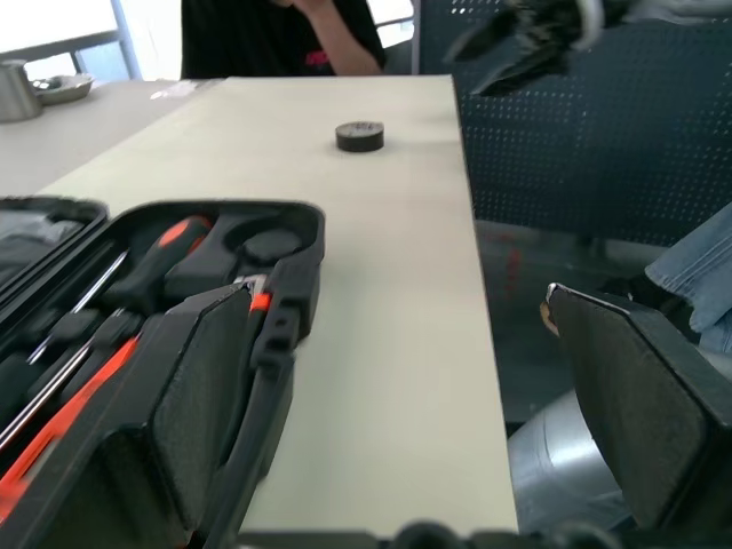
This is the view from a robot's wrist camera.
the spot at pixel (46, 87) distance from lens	67.7cm
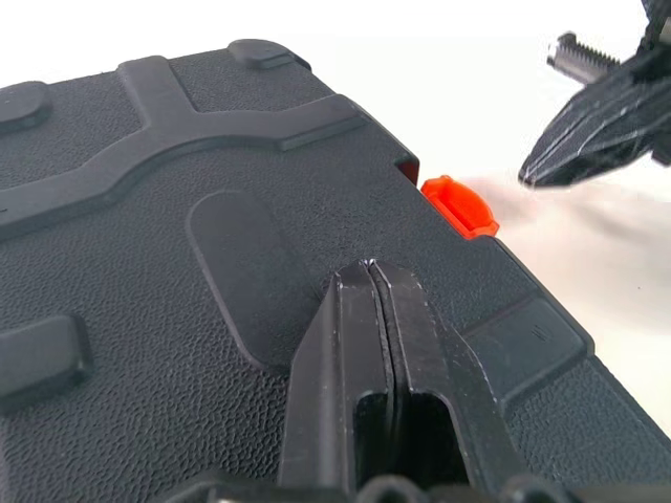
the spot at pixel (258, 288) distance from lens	10.1cm
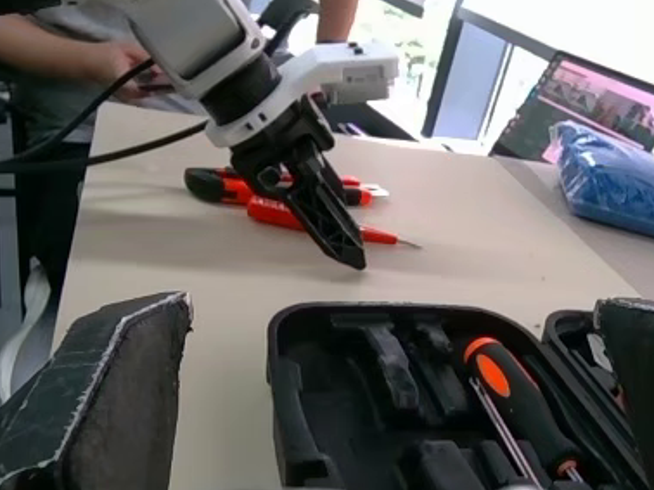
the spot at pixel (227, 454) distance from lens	27.2cm
